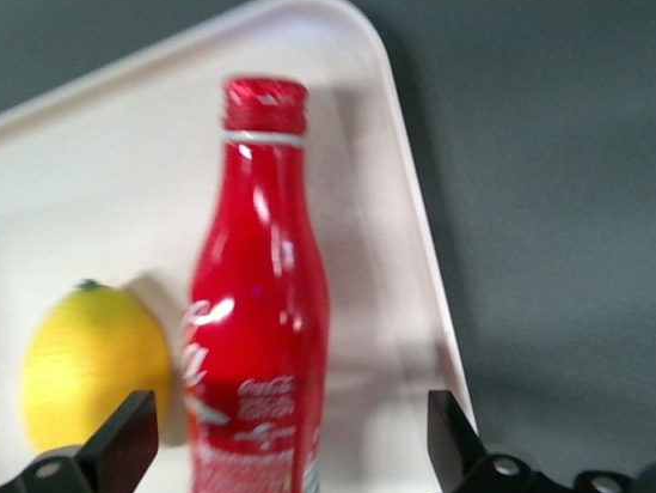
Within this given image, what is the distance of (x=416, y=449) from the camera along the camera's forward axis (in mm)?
180

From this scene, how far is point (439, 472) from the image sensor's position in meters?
0.125

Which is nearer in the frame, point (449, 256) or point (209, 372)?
point (209, 372)

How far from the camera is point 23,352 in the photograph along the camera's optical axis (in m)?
0.231

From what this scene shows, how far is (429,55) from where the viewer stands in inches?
6.36

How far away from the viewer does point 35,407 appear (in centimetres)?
17.0

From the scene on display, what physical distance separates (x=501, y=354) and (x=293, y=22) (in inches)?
5.70

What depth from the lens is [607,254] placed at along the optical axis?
156 millimetres

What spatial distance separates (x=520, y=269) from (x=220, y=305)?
0.104m

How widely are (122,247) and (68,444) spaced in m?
0.082

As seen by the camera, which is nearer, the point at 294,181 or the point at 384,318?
the point at 294,181

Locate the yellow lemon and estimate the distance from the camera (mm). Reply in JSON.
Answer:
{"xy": [94, 363], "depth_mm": 168}

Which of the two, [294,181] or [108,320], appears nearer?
[294,181]

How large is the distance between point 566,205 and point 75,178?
203 millimetres

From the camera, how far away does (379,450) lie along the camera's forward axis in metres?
0.185

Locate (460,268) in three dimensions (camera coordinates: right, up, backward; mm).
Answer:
(48, -8, -170)

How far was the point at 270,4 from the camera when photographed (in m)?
0.166

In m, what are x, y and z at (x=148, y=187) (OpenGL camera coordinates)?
(-0.077, 0.026, -0.196)

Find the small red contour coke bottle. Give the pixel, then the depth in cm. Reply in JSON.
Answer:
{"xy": [257, 348], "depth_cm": 14.4}
